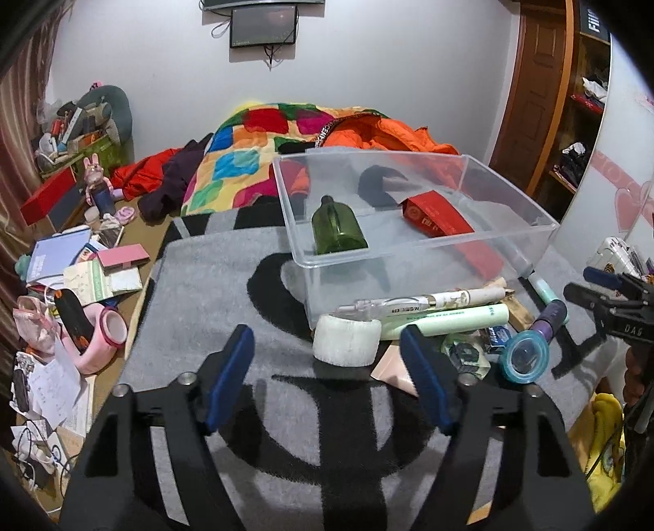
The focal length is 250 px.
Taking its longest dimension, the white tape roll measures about 1.4in.
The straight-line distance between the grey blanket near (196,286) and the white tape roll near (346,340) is 5.6in.
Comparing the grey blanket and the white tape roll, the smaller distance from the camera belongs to the white tape roll.
